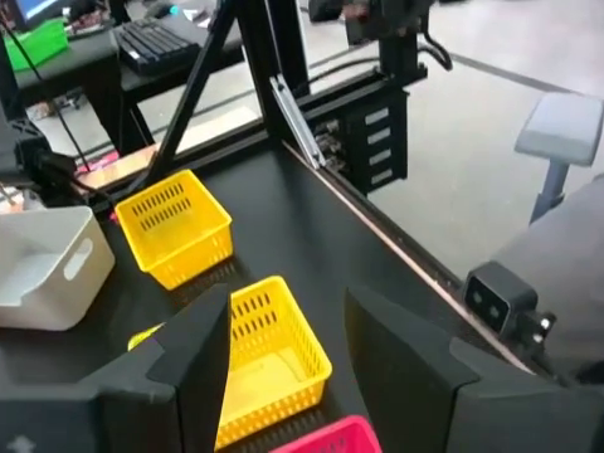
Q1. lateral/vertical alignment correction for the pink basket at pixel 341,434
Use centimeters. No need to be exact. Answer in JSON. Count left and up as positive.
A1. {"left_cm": -5, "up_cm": -16}

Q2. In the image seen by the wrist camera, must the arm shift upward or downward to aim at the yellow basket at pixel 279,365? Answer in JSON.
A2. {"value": "down"}

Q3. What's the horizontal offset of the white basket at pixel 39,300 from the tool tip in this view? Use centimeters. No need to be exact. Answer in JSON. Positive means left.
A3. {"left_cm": 24}

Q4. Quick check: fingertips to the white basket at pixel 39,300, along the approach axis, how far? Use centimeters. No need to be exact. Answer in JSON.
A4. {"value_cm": 29}

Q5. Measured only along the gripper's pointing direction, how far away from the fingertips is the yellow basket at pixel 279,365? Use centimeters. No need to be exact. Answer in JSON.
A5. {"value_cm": 22}

